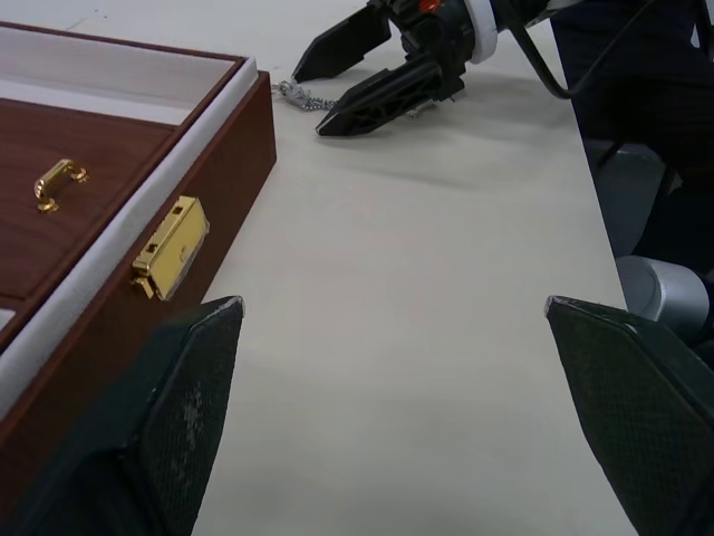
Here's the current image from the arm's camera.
Which has the larger depth value, pixel [696, 469] or pixel [402, 237]?
Answer:
pixel [402, 237]
Please report the distance between the lens and pixel [233, 87]. [inches]
Answer:
7.2
Say the depth of pixel [140, 305]. [inches]
Answer:
5.2
Quick check: how far is pixel [166, 488] from pixel [486, 48] (inches)?
Answer:
10.3
